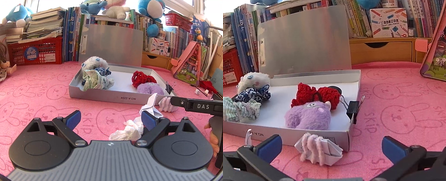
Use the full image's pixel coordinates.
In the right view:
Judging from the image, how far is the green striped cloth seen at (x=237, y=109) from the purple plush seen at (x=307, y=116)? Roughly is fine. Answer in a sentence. Taking depth into account, the green striped cloth seen at (x=237, y=109) and the purple plush seen at (x=307, y=116) are 6 inches apart.
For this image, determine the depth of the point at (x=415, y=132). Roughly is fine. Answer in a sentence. In this image, the depth of the point at (x=415, y=132) is roughly 8 inches.
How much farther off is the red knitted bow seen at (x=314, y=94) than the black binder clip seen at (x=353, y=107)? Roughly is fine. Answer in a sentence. Seen from the camera, the red knitted bow seen at (x=314, y=94) lies further off than the black binder clip seen at (x=353, y=107) by about 2 inches.
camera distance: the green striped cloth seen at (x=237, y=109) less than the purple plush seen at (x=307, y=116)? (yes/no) no
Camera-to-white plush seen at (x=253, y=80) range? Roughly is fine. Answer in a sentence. As far as I can tell, the white plush seen at (x=253, y=80) is 13 inches from the camera.
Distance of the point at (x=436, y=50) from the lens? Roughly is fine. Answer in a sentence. In this image, the depth of the point at (x=436, y=50) is roughly 13 inches.
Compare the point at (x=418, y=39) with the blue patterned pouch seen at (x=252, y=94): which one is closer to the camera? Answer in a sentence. Between the point at (x=418, y=39) and the blue patterned pouch seen at (x=252, y=94), the one closer to the camera is the blue patterned pouch seen at (x=252, y=94).
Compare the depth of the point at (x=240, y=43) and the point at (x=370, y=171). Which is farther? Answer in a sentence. Of the two, the point at (x=240, y=43) and the point at (x=370, y=171), the farther is the point at (x=240, y=43).
